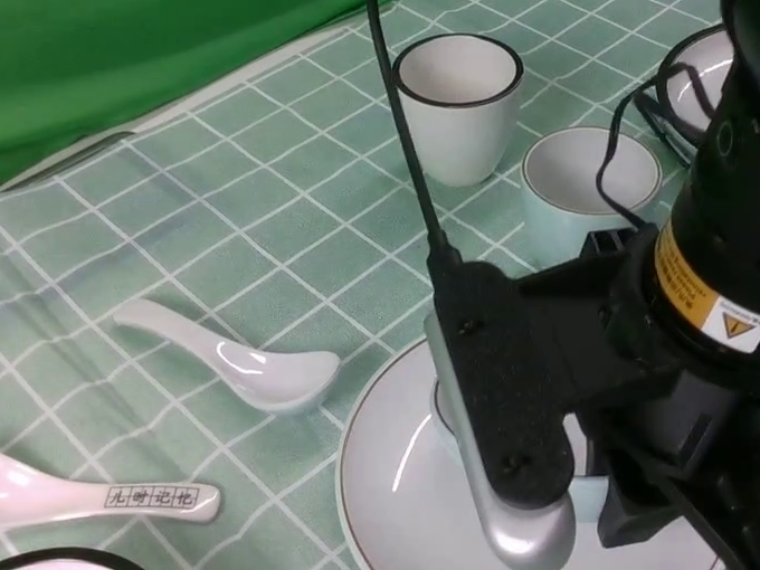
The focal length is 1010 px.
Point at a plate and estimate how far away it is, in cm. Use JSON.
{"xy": [401, 488], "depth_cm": 45.8}
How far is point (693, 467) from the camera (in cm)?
31.5
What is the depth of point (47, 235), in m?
0.592
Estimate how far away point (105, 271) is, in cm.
57.1
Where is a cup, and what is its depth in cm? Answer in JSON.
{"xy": [456, 72], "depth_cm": 61.4}
